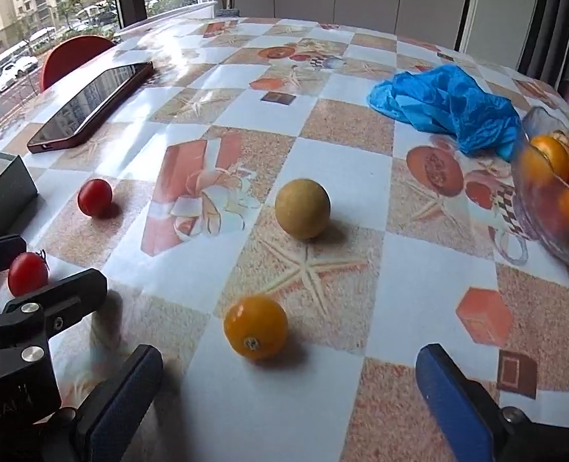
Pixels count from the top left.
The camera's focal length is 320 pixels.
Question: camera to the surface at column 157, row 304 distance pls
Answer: Estimated at 12.7 centimeters.

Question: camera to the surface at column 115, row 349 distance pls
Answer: Estimated at 11.3 centimeters.

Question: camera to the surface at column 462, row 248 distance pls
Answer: Estimated at 14.7 centimeters.

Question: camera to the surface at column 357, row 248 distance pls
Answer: Estimated at 14.7 centimeters.

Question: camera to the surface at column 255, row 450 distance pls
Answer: Estimated at 9.0 centimeters.

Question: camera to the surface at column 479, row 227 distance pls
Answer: Estimated at 15.8 centimeters.

